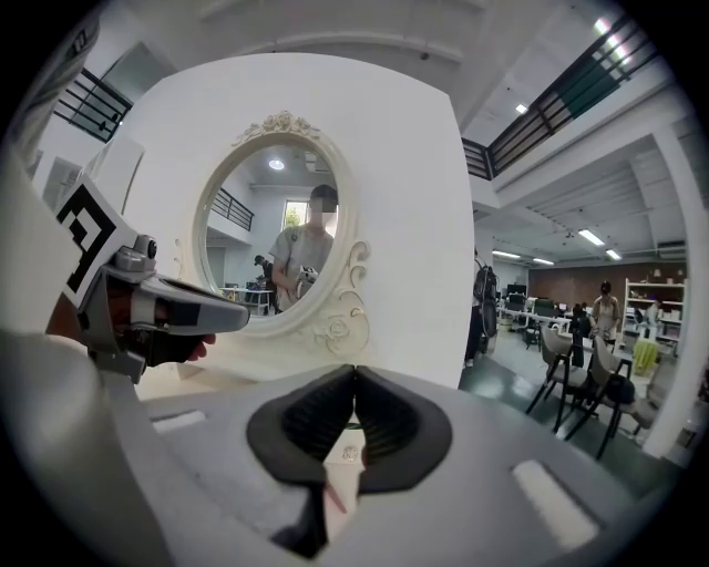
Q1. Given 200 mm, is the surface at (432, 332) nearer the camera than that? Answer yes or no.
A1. no

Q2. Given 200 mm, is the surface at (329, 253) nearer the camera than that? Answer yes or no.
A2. no

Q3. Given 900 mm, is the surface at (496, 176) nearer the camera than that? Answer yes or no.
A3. no

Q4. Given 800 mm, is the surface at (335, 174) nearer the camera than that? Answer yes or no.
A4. yes

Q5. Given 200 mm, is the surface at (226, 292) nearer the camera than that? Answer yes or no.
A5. no

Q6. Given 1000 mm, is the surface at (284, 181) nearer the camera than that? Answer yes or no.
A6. yes

